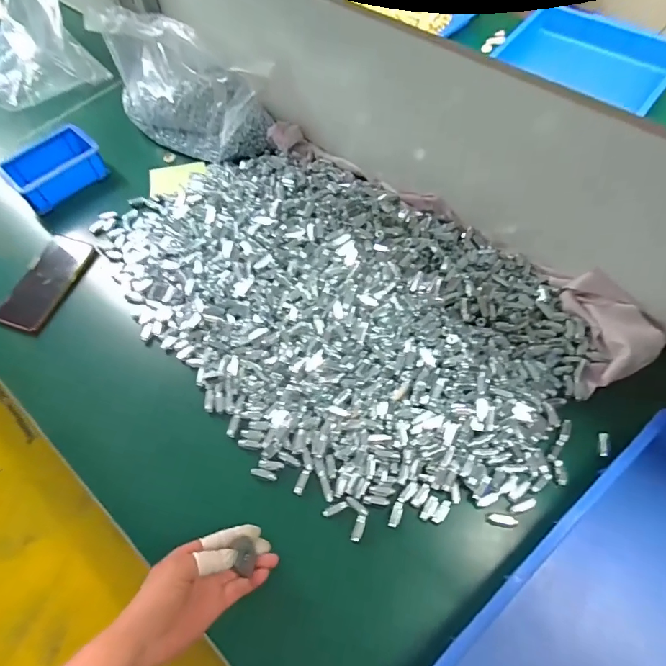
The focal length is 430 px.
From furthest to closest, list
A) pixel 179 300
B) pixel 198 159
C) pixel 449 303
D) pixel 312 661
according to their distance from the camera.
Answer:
pixel 198 159 → pixel 179 300 → pixel 449 303 → pixel 312 661

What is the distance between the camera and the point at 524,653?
38.7 centimetres

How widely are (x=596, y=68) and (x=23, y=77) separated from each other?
1118mm

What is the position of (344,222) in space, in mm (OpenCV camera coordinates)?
(15, -147, 584)

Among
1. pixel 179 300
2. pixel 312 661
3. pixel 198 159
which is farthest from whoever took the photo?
pixel 198 159

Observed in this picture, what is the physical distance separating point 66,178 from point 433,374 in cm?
68.1

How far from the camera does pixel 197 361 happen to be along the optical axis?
0.560m

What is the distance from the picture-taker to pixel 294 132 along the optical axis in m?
0.749

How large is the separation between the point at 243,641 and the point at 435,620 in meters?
0.200

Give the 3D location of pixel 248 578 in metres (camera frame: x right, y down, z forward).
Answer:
(-0.082, 0.240, 0.398)

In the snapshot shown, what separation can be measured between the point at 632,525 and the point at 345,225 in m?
0.473

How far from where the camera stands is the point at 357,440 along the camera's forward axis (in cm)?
49.9

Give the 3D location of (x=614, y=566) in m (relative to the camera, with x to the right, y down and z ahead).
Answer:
(0.284, 0.237, 0.427)

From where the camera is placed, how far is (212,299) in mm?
584

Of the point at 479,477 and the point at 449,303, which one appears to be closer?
the point at 479,477

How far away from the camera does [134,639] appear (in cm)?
31.6

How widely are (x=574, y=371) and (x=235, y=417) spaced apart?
0.429m

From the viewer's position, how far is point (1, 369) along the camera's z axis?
577 millimetres

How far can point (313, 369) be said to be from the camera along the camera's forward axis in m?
0.525

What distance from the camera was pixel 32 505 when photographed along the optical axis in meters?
1.233

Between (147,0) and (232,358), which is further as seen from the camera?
(147,0)

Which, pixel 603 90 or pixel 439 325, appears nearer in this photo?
pixel 439 325

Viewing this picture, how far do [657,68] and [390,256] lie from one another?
2.166 feet
